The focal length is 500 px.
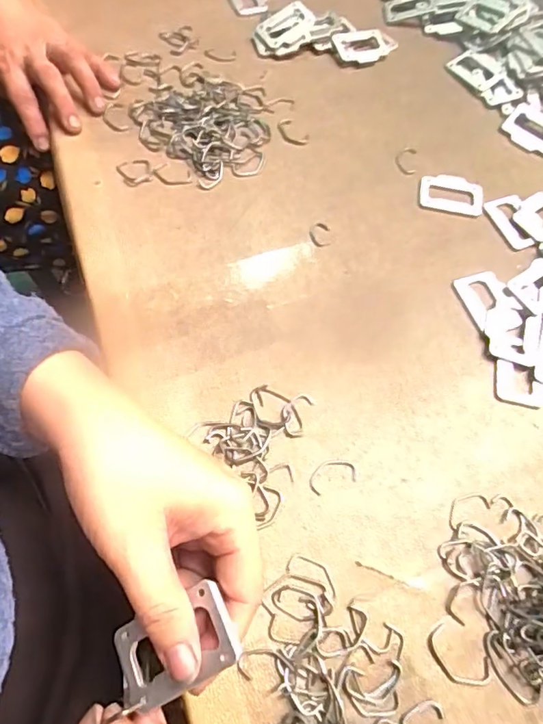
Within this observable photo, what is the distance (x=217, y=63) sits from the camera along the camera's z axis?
19.11 inches

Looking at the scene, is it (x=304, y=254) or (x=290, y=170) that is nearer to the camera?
(x=304, y=254)

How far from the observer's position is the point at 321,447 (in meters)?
0.327

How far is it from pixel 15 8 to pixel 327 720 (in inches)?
22.90

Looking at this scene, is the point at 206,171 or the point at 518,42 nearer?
the point at 206,171

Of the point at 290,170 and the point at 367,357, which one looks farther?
the point at 290,170

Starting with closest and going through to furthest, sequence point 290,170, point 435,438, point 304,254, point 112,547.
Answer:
1. point 112,547
2. point 435,438
3. point 304,254
4. point 290,170

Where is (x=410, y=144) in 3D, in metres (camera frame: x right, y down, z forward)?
(0.126, -0.197, 0.457)

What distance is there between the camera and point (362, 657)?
27.5 cm

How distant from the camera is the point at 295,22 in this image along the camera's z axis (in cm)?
49.4

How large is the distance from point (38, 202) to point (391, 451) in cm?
38.5

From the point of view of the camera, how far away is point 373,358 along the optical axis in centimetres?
36.1

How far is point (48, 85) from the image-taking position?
411mm

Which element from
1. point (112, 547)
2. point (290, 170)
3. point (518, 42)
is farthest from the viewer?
point (518, 42)

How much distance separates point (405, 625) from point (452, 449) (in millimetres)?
112

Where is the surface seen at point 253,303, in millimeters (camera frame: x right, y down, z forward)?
(-13, -43, 369)

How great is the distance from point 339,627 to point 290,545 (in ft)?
0.166

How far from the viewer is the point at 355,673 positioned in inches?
10.68

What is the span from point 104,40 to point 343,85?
0.758 feet

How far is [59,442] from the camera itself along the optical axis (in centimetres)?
20.5

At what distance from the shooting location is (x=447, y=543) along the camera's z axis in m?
0.305

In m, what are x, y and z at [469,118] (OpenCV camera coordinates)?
(0.188, -0.231, 0.479)

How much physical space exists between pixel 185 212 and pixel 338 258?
0.127m
